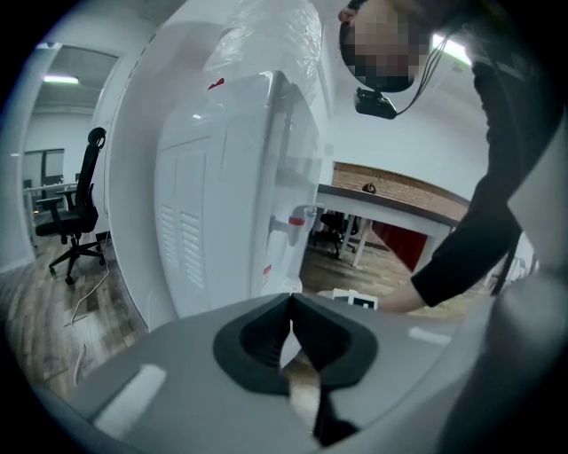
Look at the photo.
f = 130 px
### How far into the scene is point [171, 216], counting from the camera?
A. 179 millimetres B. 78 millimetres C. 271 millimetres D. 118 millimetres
A. 179 millimetres

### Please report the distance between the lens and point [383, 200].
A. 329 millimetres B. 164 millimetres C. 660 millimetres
A. 329 millimetres

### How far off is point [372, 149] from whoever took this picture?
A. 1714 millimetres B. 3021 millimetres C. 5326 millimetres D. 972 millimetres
A. 1714 millimetres

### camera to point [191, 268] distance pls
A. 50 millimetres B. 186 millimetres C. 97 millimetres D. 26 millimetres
B. 186 millimetres

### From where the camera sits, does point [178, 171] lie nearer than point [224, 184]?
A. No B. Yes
A. No

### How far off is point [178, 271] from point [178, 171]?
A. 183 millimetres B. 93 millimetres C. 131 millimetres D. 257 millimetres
A. 183 millimetres

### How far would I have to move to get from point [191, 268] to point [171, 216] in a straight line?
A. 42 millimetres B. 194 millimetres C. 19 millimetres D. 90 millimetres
D. 90 millimetres

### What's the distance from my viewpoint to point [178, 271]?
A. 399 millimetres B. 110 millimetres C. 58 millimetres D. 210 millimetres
D. 210 millimetres

